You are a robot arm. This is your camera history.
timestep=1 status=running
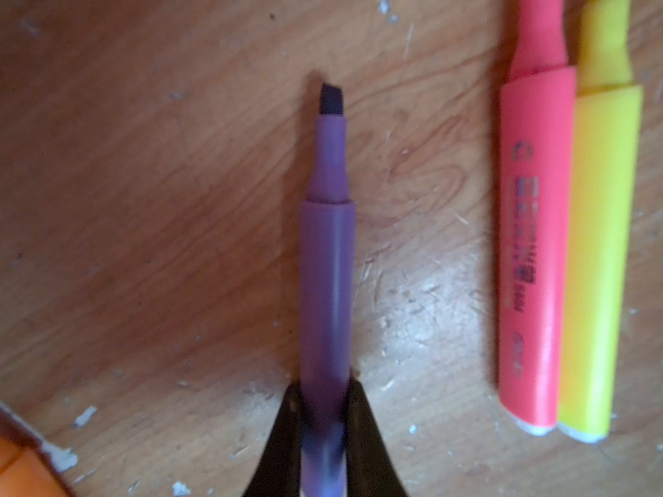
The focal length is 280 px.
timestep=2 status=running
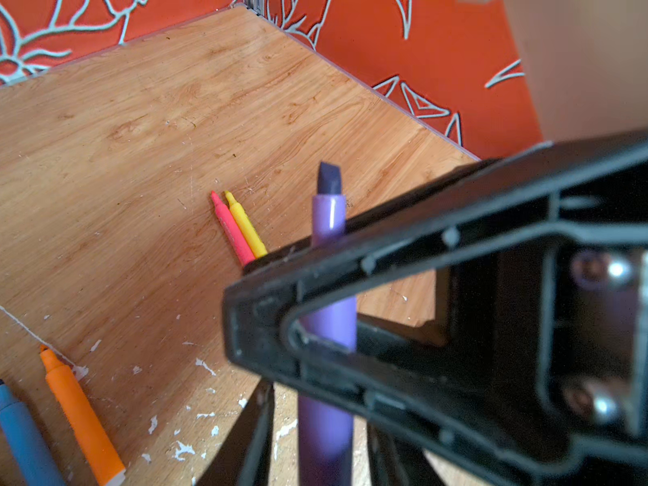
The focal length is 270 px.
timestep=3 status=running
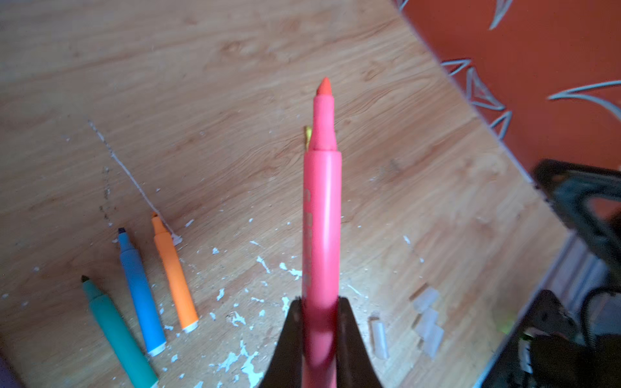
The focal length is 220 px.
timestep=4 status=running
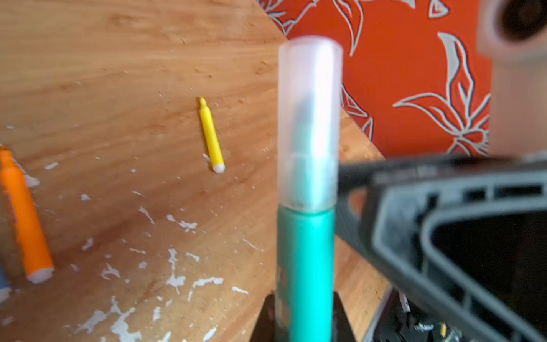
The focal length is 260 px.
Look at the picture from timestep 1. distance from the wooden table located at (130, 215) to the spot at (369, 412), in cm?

Approximately 8.5 cm.

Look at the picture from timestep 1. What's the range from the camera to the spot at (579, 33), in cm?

It's roughly 7.5 cm from the lens.

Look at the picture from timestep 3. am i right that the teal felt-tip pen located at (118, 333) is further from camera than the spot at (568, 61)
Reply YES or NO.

NO.

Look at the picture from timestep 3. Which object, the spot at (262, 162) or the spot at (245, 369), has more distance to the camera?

That's the spot at (262, 162).

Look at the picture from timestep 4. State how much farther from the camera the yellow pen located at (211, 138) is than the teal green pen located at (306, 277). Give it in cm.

by 30.4 cm

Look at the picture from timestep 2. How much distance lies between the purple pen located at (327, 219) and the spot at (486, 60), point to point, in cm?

Best guess: 53.4 cm.

